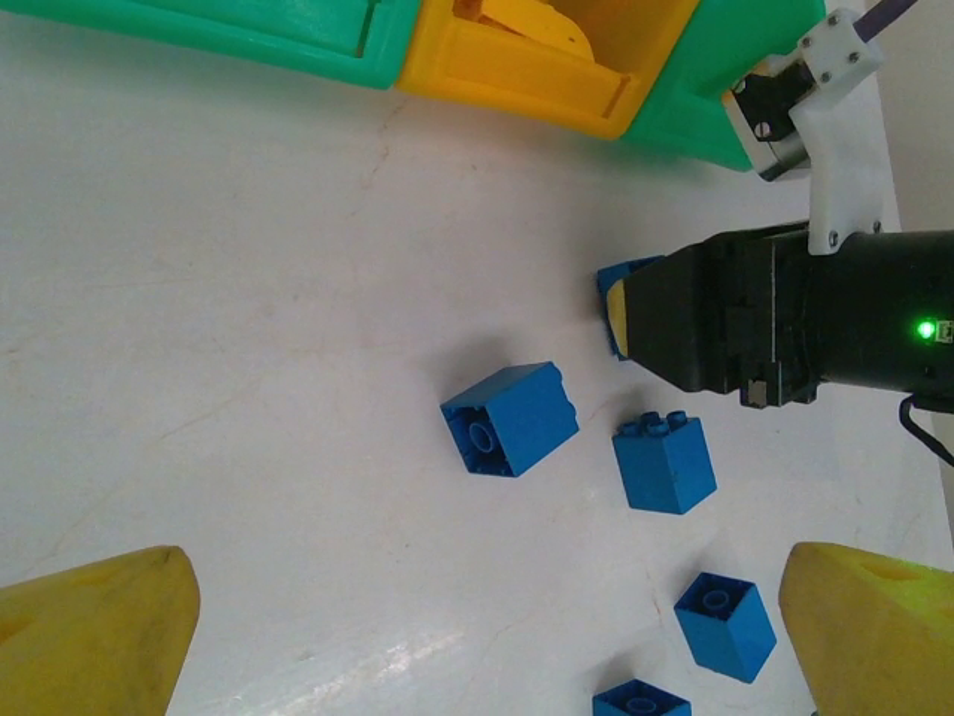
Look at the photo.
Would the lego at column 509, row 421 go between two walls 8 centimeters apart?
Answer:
Yes
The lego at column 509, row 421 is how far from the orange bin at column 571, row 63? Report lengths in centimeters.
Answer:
14.7 centimeters
